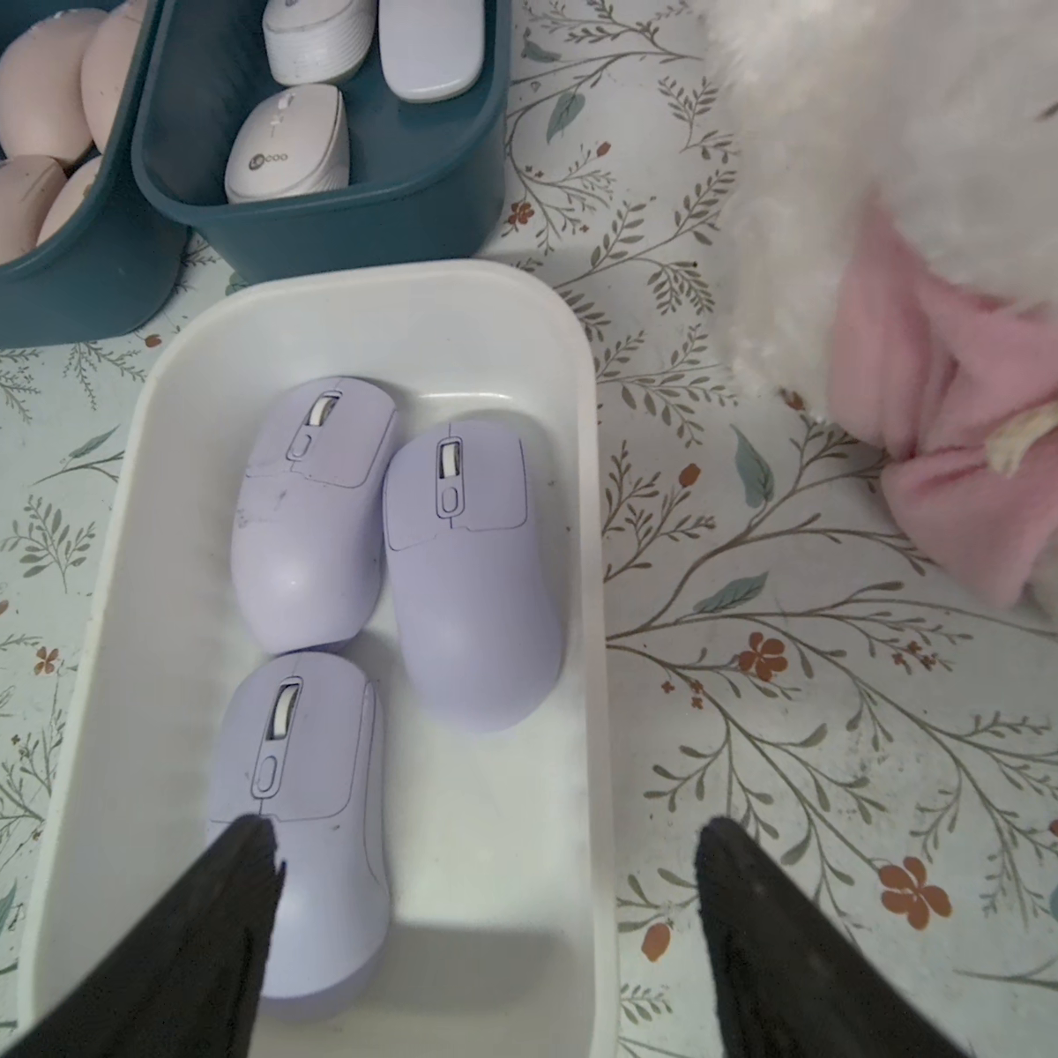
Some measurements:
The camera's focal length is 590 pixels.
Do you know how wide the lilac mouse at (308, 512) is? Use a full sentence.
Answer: A gripper closing on the lilac mouse at (308, 512) needs an opening of about 55mm.
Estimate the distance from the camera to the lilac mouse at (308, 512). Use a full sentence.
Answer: The lilac mouse at (308, 512) lies at roughly 221mm from the camera.
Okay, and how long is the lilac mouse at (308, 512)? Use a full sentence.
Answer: Measured along its longest side, the lilac mouse at (308, 512) is about 106mm.
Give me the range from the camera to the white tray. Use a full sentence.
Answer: Judging by eye, the white tray is 198mm from the camera.
